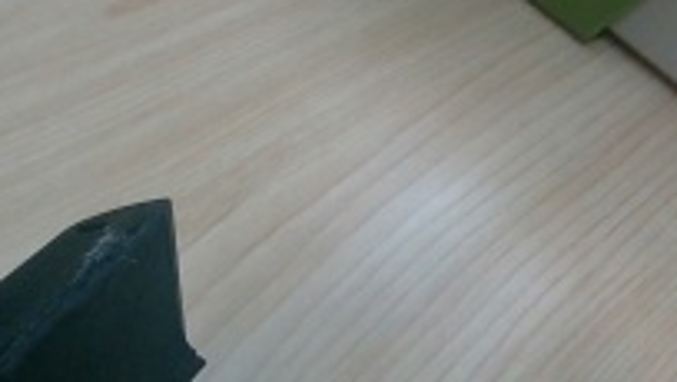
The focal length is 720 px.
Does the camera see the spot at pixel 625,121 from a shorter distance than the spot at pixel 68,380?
No.
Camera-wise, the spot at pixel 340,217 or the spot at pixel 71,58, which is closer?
The spot at pixel 340,217.
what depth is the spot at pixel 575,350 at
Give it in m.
About 0.182 meters.
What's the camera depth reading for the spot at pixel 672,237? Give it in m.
About 0.203 meters.
